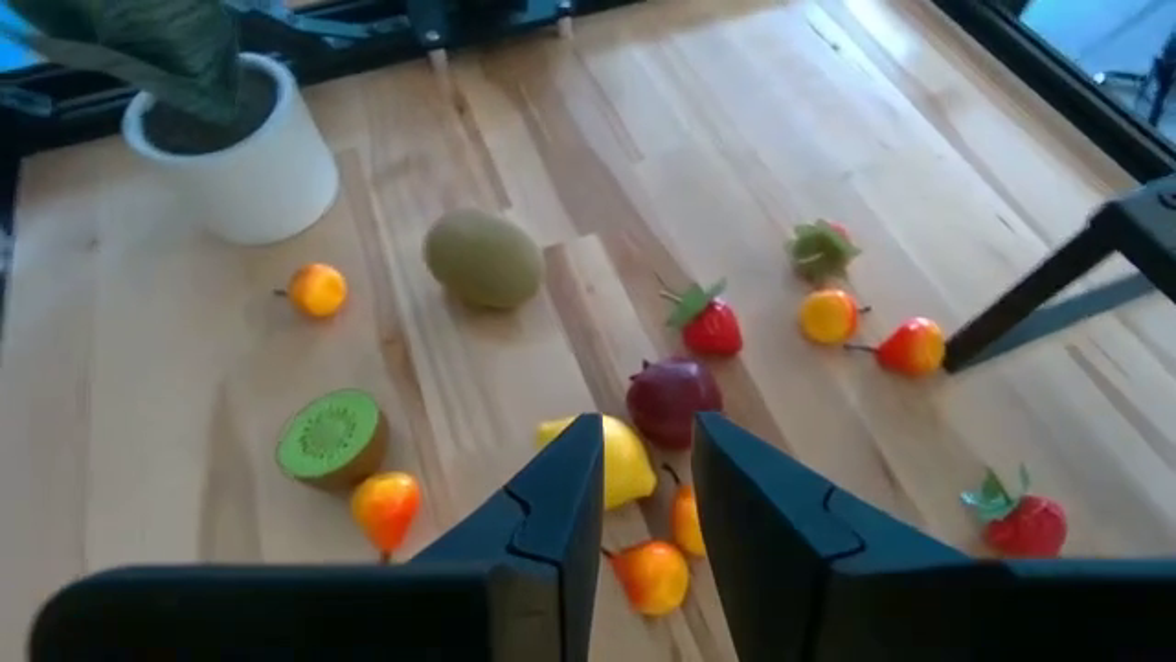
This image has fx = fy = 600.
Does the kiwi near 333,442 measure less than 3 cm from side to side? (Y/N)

N.

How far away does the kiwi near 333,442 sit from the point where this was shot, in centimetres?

28.5 cm.

